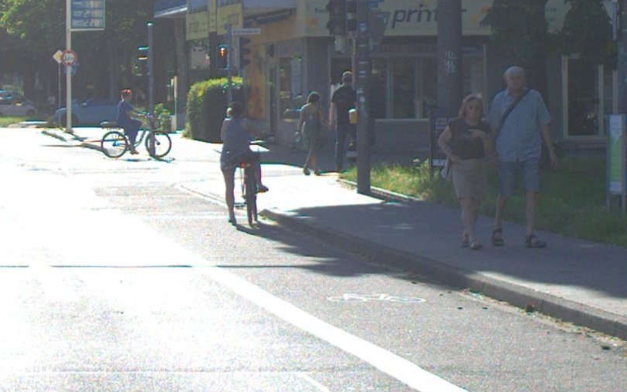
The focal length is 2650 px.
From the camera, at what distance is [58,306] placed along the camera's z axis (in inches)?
765

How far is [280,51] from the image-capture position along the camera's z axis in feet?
254

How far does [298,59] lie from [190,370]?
196 ft

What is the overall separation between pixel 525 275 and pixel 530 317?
2892mm

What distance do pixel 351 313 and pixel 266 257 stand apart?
285 inches

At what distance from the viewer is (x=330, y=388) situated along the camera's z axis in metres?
14.0

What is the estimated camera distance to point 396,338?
17.2 m

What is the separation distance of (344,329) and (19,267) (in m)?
6.78

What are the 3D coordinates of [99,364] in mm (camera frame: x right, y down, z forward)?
(-1213, 954, 15026)

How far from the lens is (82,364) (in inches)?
590

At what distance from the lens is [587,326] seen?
18538 mm

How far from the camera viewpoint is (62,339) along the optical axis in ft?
54.4

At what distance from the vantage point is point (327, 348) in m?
16.2

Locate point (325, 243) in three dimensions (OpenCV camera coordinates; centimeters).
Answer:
(13, 51, 2870)

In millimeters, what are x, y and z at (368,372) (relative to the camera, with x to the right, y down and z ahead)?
(308, 987, 14948)

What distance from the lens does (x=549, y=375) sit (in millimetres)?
14819
